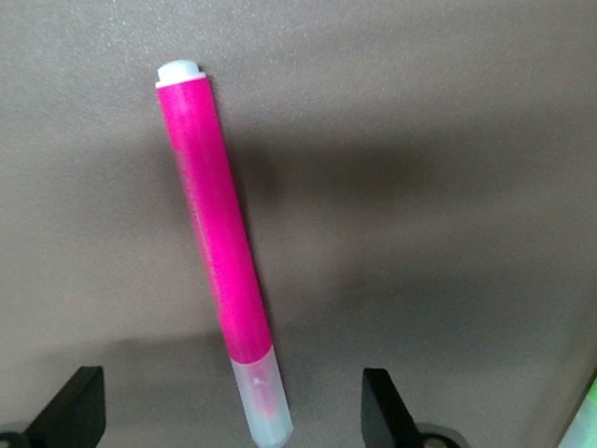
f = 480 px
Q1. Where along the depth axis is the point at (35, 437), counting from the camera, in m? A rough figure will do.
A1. 0.11 metres

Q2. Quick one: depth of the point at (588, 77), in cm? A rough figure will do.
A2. 15 centimetres

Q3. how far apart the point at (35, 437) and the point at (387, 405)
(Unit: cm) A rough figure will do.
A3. 9 centimetres

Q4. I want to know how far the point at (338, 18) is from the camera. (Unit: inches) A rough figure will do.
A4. 5 inches

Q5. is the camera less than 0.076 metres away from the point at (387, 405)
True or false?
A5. False

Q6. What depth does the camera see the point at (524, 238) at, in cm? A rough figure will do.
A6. 16 centimetres

